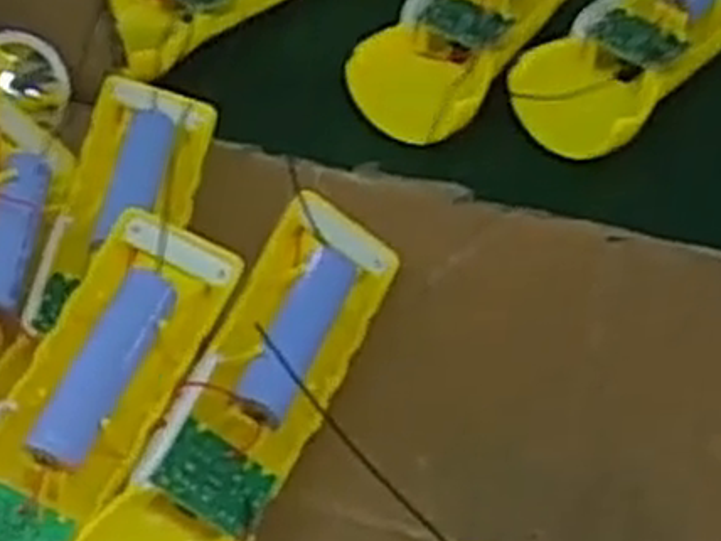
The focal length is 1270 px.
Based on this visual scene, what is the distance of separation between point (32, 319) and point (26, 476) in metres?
0.053

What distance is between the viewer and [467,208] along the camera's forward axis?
0.447m

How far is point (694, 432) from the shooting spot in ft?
1.310

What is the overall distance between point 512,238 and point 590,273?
0.095 ft

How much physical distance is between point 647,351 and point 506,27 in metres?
0.139

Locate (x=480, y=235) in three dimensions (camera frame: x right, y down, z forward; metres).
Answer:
(0.041, -0.012, 0.440)

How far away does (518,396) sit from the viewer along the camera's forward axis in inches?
16.12

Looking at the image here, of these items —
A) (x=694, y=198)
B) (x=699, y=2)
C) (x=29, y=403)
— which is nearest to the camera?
(x=29, y=403)

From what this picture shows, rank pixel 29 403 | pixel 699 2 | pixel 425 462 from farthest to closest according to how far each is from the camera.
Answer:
pixel 699 2, pixel 425 462, pixel 29 403

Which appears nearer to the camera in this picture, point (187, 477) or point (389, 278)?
point (187, 477)

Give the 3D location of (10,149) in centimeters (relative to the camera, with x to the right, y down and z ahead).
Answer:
(-11.9, -4.1, 42.7)

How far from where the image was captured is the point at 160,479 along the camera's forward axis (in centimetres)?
35.5

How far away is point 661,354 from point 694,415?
0.023 meters

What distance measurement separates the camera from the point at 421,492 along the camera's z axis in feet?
1.278

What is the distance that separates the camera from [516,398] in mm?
409

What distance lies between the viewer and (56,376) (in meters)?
0.361

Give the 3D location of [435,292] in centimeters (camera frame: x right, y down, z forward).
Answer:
(2.5, 0.7, 42.8)

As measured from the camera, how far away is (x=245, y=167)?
0.464 m

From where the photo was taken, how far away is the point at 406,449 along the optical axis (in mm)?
398

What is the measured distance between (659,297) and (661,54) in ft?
0.321

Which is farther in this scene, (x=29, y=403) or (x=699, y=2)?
(x=699, y=2)

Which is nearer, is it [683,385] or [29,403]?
[29,403]

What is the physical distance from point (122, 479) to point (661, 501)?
0.162 m
